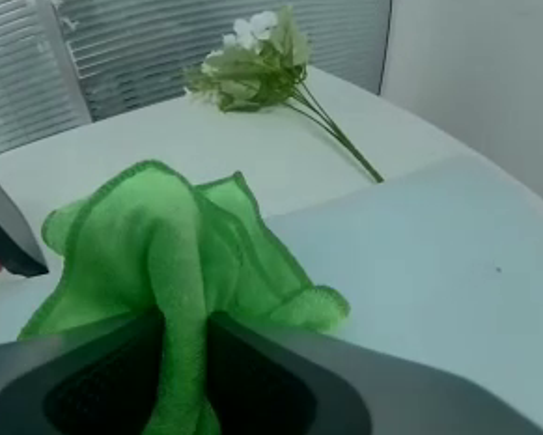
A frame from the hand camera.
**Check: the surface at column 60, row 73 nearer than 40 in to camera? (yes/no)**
Yes.

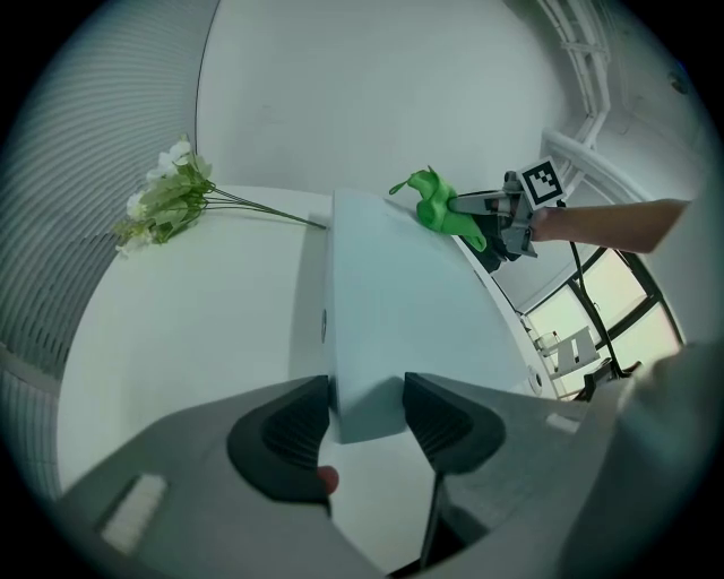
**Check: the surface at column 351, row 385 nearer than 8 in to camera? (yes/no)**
Yes.

